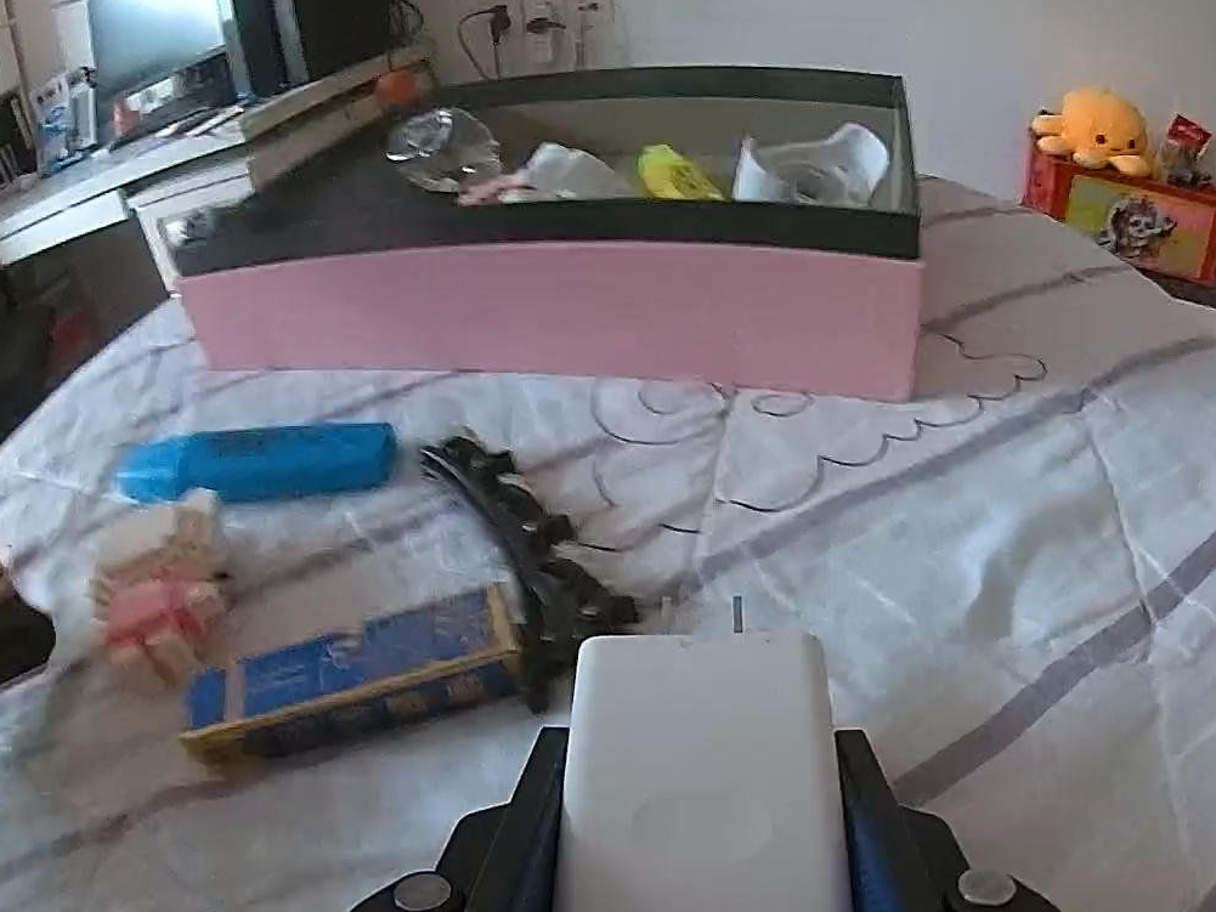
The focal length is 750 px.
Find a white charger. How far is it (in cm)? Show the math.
Position in the image: (701, 857)
Edges: (564, 811), (841, 801)
Size in the image = √((841 - 564)² + (811 - 801)²) = 277 px
Real size ≈ 3.6 cm
Distance from the camera = focal length · real size / size in the image = 750 · 3.6 / 277 = 9.7 cm
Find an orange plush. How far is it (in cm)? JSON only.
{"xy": [1099, 129], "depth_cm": 84.3}
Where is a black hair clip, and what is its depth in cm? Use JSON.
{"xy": [566, 605], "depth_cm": 15.3}
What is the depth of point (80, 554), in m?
0.18
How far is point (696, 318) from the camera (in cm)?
20.7
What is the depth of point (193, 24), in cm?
91.9
